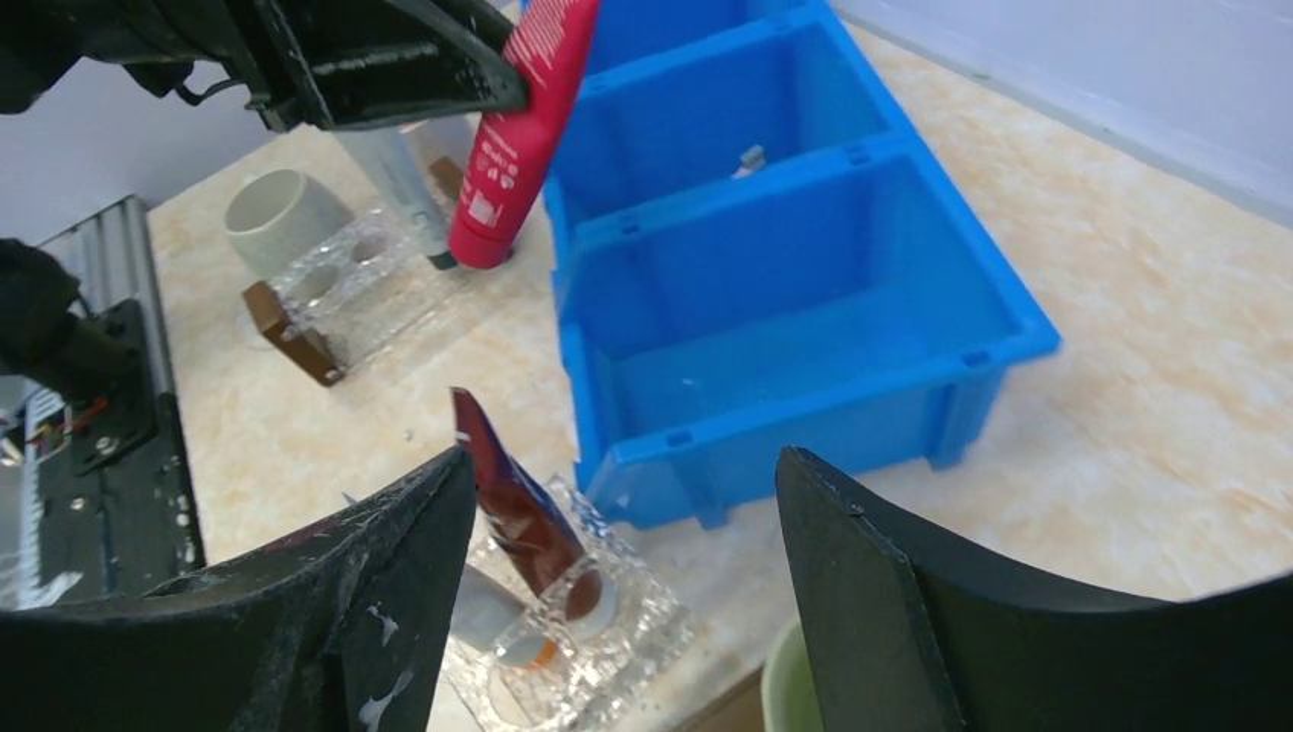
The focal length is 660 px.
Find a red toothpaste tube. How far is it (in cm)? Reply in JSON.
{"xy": [549, 41], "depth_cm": 23.1}
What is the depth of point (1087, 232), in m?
0.440
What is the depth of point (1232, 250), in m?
0.409
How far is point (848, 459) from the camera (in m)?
0.363
